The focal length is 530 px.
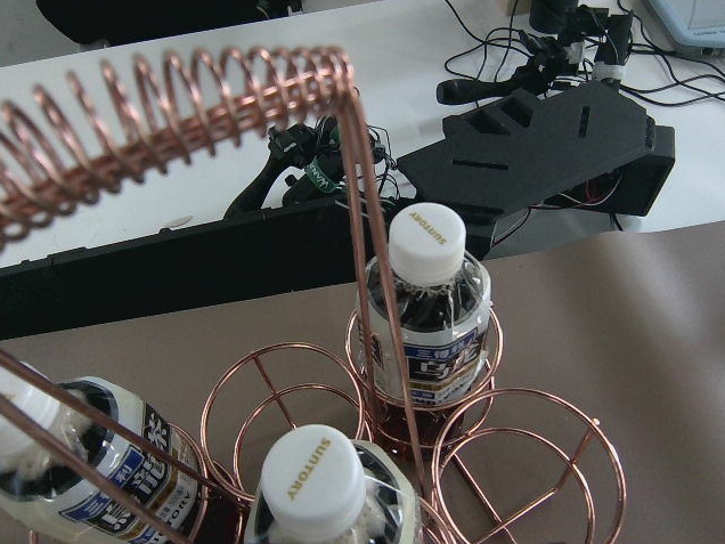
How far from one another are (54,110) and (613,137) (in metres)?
0.507

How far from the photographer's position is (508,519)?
336 mm

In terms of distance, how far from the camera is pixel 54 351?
1.475 feet

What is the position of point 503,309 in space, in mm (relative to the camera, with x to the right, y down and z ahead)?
(115, 31, 432)

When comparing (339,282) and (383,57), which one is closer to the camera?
(339,282)

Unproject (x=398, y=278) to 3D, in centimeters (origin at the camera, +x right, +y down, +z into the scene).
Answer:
(1.5, 0.3, 22.7)

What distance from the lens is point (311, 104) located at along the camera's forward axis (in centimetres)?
10.0

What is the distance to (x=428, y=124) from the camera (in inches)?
29.16

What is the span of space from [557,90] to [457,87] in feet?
0.441

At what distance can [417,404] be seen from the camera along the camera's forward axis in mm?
277

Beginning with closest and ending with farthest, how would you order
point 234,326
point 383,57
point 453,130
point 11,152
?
point 11,152
point 234,326
point 453,130
point 383,57

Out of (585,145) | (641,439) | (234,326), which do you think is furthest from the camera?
(585,145)

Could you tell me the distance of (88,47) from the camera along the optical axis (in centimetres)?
122.3

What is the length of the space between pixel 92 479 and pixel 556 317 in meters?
0.359

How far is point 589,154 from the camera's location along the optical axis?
1.583ft

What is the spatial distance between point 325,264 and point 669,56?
2.047 ft

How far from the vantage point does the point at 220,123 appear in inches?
3.72

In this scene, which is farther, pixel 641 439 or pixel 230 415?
pixel 230 415

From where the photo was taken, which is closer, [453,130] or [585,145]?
[585,145]

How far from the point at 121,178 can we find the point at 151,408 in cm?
17.1

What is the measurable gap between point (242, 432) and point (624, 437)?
0.258 meters

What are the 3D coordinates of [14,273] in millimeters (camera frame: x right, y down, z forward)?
(-294, 1, 447)

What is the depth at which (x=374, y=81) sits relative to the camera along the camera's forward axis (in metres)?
0.812
